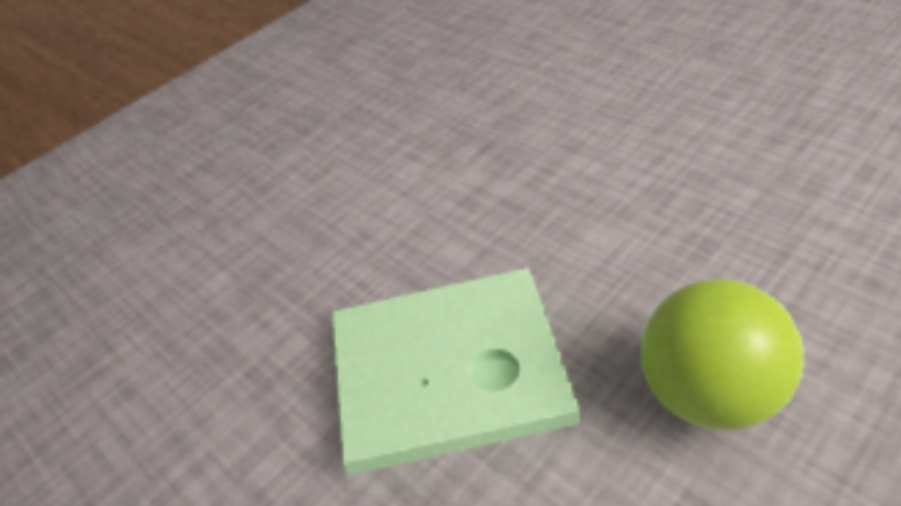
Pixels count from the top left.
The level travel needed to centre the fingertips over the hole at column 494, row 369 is 11.2 centimetres.
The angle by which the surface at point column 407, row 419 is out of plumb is 90°.
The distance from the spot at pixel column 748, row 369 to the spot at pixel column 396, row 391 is 13.7 centimetres.
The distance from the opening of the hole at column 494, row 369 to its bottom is 0.7 centimetres.
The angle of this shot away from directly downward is 45°.
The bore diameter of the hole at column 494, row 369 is 2.2 centimetres.
